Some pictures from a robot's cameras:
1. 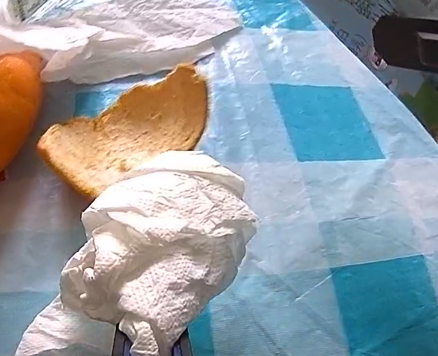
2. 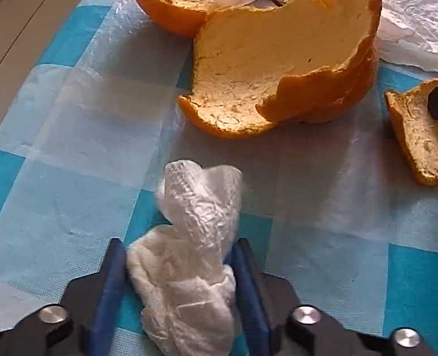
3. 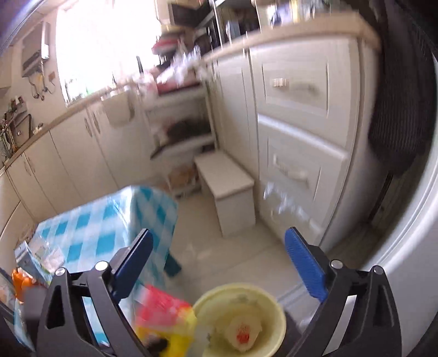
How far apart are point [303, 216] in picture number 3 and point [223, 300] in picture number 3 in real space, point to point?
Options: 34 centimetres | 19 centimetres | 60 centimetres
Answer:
34 centimetres
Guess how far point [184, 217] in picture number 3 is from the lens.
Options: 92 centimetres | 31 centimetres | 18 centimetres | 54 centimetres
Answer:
92 centimetres
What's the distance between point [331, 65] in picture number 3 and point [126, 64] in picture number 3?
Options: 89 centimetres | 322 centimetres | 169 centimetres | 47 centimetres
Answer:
169 centimetres
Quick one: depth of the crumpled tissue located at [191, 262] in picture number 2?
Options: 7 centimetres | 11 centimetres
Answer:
11 centimetres
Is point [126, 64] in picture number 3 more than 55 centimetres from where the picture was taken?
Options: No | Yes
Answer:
Yes
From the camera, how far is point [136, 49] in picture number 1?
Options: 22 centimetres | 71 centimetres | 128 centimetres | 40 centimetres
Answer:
22 centimetres
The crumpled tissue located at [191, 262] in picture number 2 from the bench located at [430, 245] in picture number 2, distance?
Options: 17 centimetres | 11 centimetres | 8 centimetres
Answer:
11 centimetres
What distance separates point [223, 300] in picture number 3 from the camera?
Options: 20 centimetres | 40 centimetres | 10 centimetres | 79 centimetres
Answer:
40 centimetres
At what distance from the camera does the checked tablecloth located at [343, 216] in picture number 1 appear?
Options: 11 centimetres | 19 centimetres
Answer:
19 centimetres
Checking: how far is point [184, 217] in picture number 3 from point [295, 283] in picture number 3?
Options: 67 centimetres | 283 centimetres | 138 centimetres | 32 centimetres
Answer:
67 centimetres
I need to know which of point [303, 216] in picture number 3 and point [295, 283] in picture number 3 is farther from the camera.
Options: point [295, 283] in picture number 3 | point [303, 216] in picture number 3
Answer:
point [295, 283] in picture number 3
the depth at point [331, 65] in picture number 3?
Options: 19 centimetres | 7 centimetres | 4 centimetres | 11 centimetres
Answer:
19 centimetres
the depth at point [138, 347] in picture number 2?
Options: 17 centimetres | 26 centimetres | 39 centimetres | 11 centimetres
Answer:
11 centimetres
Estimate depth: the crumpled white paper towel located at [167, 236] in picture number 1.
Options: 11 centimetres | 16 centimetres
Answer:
11 centimetres
